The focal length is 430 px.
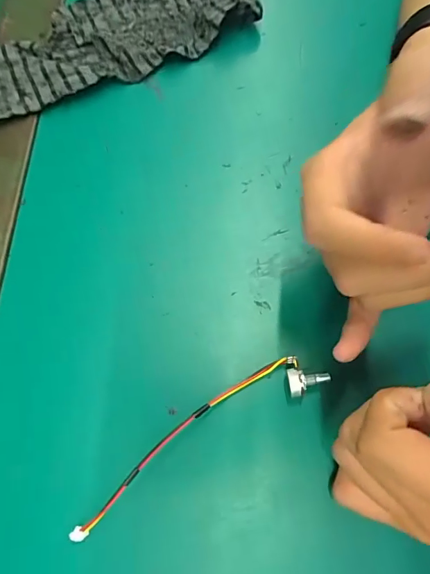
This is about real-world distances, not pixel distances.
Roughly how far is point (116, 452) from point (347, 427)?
0.501 feet

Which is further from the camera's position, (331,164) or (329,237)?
(331,164)

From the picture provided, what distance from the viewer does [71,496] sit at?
25.3 centimetres

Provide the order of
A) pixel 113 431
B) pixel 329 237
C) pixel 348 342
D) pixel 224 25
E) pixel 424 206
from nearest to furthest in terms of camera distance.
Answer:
pixel 329 237 → pixel 348 342 → pixel 424 206 → pixel 113 431 → pixel 224 25

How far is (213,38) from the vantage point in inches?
13.28

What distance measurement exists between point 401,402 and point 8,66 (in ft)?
1.14

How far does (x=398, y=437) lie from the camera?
16.6 cm

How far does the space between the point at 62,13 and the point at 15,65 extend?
55 millimetres

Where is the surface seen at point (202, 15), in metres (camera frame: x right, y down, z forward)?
(-0.008, -0.202, 0.344)

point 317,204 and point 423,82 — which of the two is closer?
point 317,204

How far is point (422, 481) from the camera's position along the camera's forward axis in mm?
161

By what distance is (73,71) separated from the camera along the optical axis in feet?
1.08

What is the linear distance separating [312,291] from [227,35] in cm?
21.2

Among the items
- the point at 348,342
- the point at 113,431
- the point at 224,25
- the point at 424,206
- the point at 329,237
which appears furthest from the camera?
the point at 224,25

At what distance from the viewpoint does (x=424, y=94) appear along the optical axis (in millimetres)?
293

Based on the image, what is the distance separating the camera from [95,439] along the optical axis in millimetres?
274

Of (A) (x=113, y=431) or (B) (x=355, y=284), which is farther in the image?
(A) (x=113, y=431)

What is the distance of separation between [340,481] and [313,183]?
148 mm

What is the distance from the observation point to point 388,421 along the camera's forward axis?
6.79 inches

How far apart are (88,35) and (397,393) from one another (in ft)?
1.08

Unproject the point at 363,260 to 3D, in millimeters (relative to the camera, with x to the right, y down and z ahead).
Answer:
(63, -10, 181)

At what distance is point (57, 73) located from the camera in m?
0.33

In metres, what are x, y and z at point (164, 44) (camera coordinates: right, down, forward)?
(-0.036, -0.178, 0.338)
